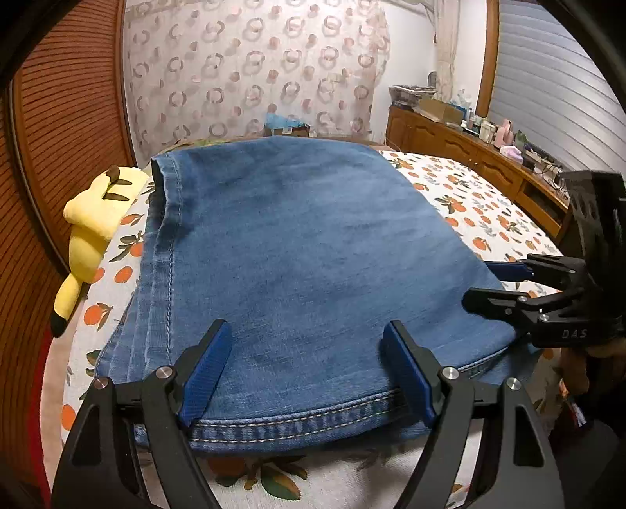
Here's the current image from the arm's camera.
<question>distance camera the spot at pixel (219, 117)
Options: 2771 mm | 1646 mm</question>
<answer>1646 mm</answer>
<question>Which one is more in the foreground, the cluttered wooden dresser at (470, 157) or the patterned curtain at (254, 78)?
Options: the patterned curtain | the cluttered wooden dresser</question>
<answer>the cluttered wooden dresser</answer>
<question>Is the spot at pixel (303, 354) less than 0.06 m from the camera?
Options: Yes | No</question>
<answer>No</answer>
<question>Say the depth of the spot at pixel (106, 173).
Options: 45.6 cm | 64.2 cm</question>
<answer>45.6 cm</answer>
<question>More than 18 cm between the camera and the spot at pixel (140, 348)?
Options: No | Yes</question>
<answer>No</answer>
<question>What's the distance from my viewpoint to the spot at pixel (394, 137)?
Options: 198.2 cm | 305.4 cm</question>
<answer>198.2 cm</answer>
